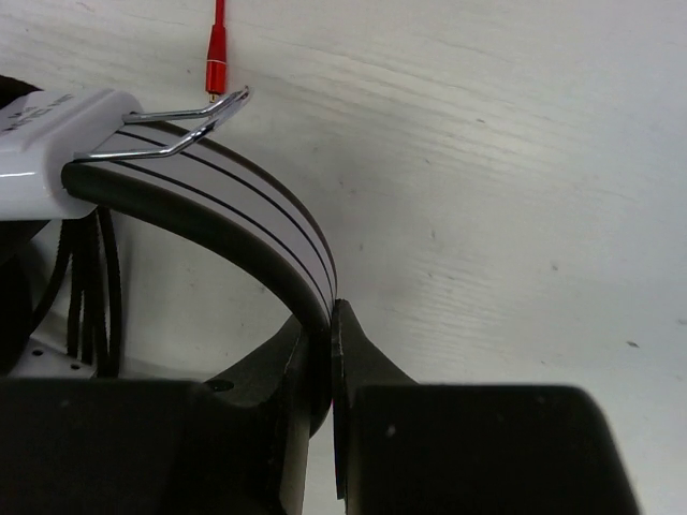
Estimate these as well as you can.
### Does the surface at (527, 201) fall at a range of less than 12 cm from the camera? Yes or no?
No.

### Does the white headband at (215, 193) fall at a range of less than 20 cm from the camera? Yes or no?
Yes.

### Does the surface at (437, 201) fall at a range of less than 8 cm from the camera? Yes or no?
No.

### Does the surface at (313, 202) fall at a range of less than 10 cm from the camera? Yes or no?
No.

